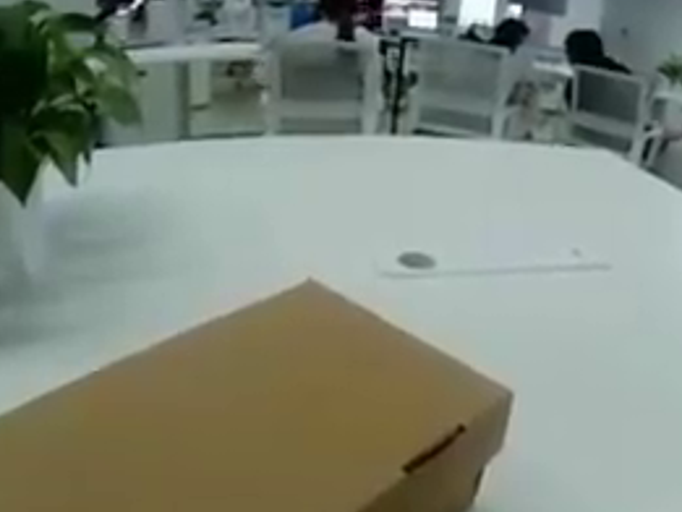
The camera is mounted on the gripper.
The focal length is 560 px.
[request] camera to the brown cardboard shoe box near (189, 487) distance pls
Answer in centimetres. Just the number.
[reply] 20.1
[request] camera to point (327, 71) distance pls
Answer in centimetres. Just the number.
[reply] 253.5
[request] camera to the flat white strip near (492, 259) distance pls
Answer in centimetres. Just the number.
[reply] 61.0
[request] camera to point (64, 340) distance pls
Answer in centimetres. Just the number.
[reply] 44.3
